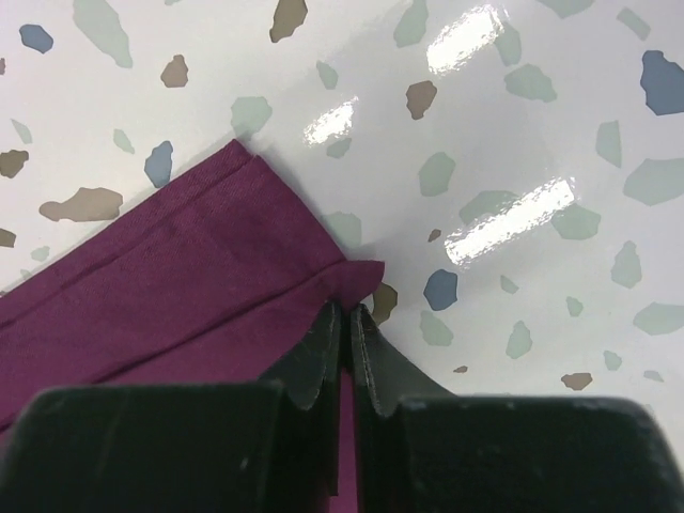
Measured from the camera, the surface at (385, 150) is 131 mm away.
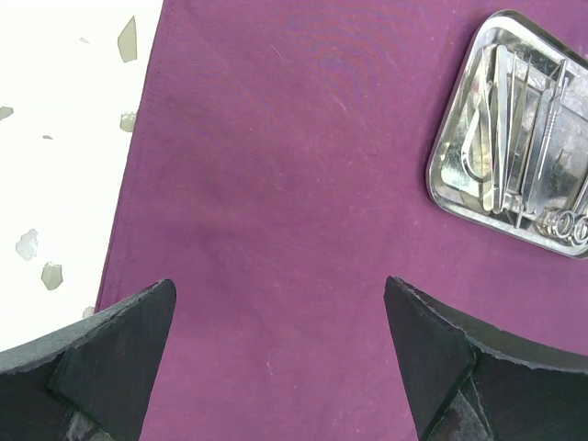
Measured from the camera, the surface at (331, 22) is 245 mm away.
